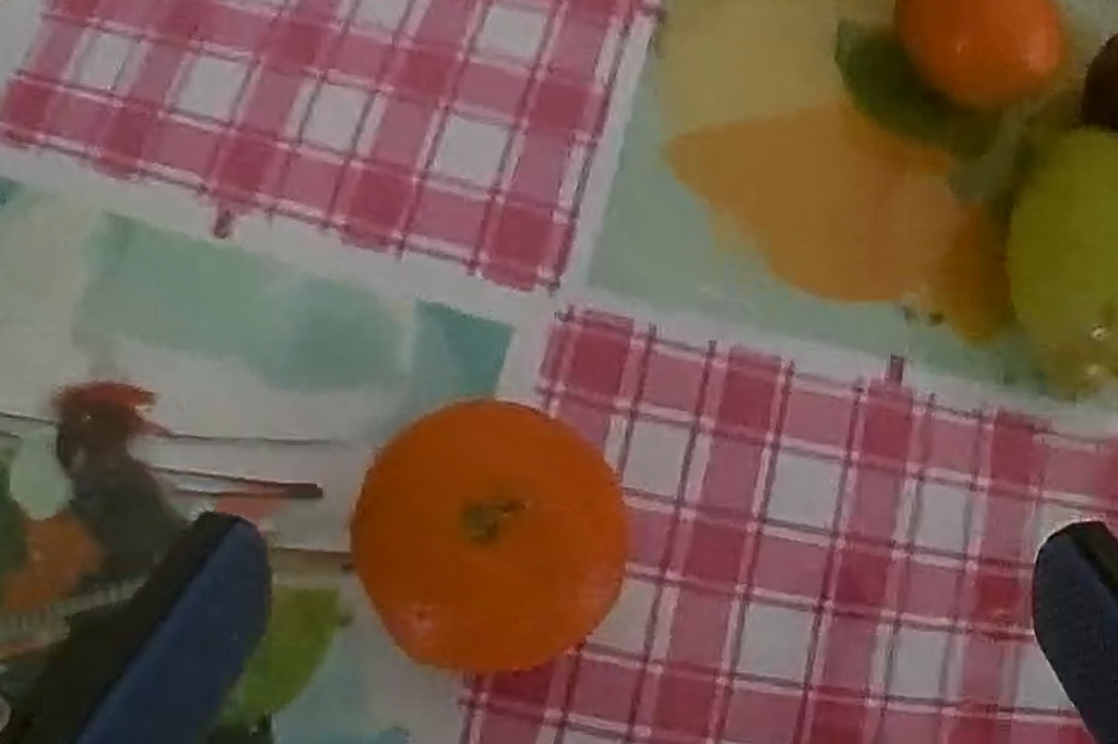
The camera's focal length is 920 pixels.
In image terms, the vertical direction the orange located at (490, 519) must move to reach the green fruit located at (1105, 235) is up.
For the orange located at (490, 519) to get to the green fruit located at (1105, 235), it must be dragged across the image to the right.
